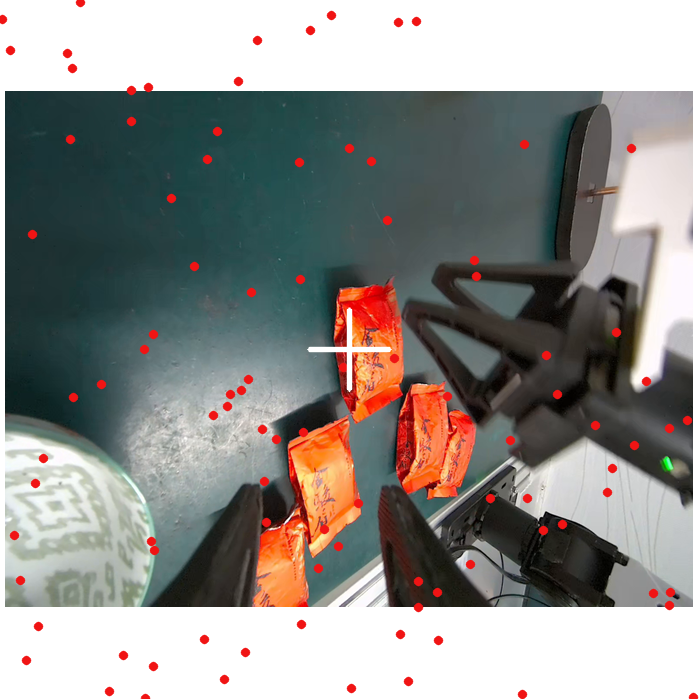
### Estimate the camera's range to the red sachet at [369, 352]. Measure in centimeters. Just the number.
20.1

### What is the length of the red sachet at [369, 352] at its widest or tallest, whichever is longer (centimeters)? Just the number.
9.2

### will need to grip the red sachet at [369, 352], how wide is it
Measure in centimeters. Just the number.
5.0

